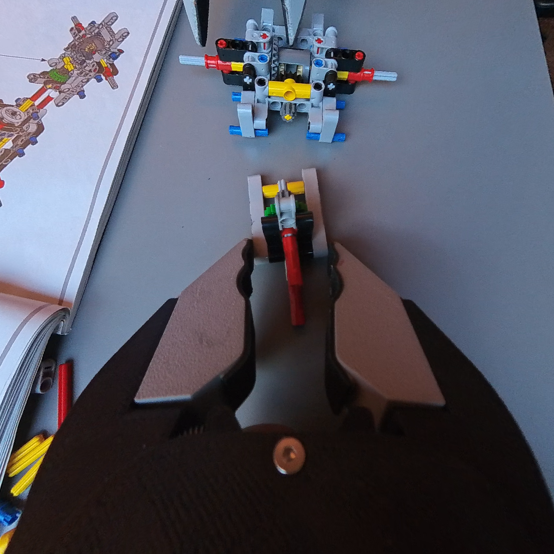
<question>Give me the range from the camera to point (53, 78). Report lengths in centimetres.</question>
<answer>Estimated at 18.1 cm.</answer>
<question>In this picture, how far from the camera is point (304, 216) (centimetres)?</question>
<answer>Depth: 12.4 cm.</answer>
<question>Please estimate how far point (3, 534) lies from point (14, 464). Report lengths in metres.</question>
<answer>They're about 0.026 m apart.</answer>
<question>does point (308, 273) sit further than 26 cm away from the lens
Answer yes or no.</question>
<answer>No</answer>
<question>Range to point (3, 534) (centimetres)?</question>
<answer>Maybe 12.6 cm.</answer>
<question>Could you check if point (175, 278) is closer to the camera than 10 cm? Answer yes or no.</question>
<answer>No</answer>
